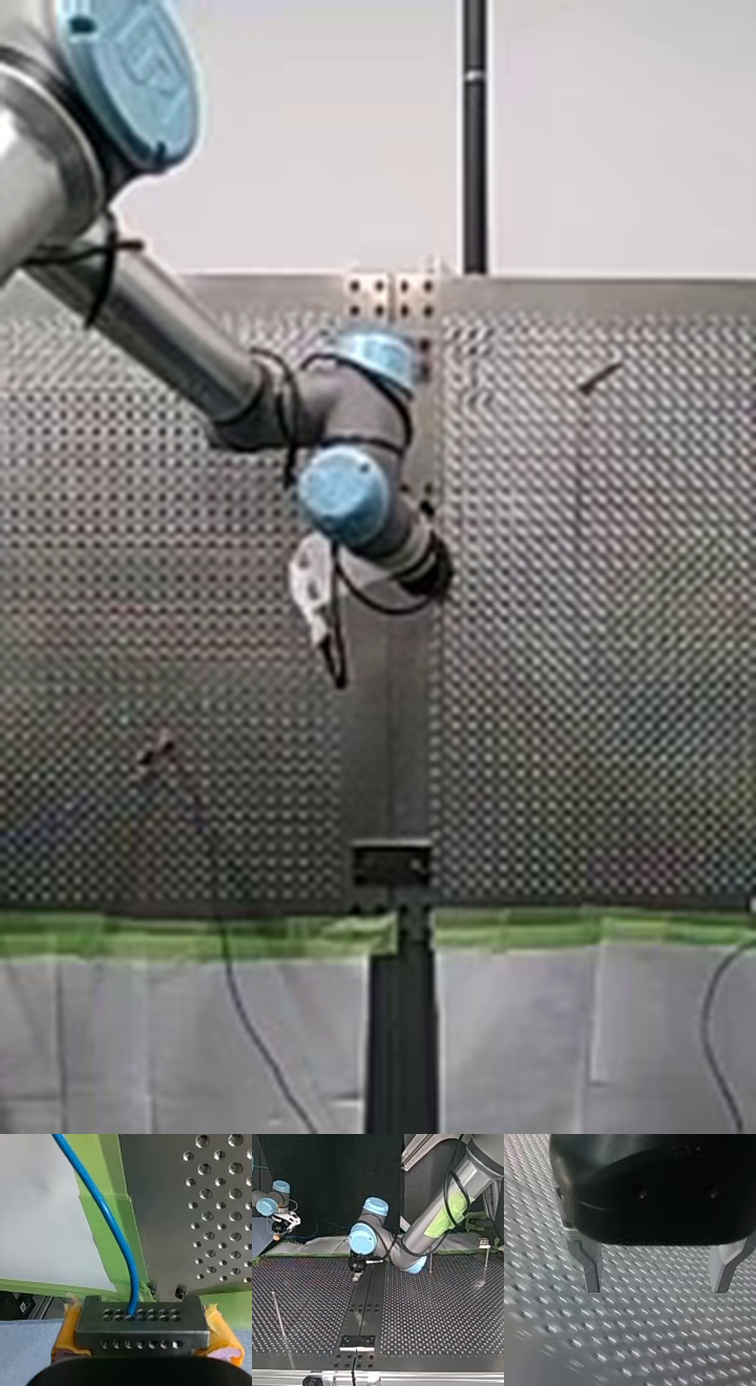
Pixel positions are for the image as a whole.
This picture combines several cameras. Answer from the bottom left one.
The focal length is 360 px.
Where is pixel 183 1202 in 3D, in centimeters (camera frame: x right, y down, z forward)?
(4.3, -4.3, 26.9)

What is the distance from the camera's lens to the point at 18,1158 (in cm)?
28.8

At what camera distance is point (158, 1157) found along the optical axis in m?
0.25

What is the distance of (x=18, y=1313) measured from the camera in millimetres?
952

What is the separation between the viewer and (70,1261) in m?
0.37

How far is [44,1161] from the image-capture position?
280 mm

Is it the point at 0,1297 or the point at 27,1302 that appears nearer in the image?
the point at 0,1297

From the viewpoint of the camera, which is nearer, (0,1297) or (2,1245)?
(2,1245)

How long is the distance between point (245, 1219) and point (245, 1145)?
5.9 centimetres

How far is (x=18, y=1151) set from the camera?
283mm

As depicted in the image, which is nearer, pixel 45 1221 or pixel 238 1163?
pixel 238 1163

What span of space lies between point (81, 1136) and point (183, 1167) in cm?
7.4

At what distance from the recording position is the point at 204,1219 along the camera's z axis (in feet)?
0.91

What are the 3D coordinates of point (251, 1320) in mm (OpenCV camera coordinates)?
(113, 54, 323)

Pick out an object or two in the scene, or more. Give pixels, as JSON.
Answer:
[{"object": "blue cable", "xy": [111, 1215]}]

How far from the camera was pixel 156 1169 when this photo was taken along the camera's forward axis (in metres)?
0.26

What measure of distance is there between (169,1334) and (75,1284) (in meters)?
0.30

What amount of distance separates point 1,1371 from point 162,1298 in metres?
0.24
